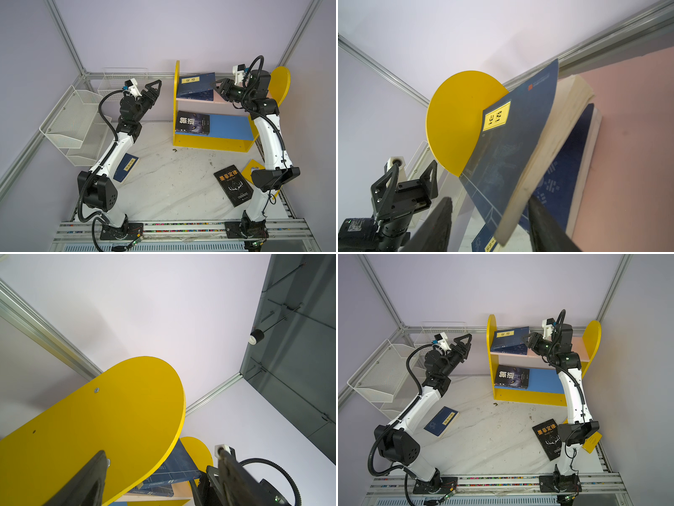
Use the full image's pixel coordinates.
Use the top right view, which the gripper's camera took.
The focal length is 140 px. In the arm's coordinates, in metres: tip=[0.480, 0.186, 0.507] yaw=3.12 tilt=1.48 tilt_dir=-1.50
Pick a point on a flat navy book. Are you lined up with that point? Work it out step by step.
Flat navy book: pixel (576, 142)
Going straight down, the gripper lands at: (551, 238)
Gap right in the picture ≈ 0.064 m
Gap up in the picture ≈ 0.057 m
Picture right, in the arm's axes = (cos(yaw), sin(yaw)) = (cos(3.12), sin(3.12)) = (-1.000, 0.022)
Picture up, in the arm's axes = (-sin(yaw), cos(yaw)) = (-0.022, -1.000)
Move = gap right × picture right + gap up × picture up = 0.064 × (-1.000, 0.022) + 0.057 × (-0.022, -1.000) = (-0.065, -0.056) m
New position = tip + move = (0.480, 0.186) + (-0.065, -0.056) = (0.415, 0.130) m
Length of the move = √((-0.065)² + (-0.056)²) = 0.086 m
Lined up (within 0.02 m)? 0.086 ≥ 0.02, so no
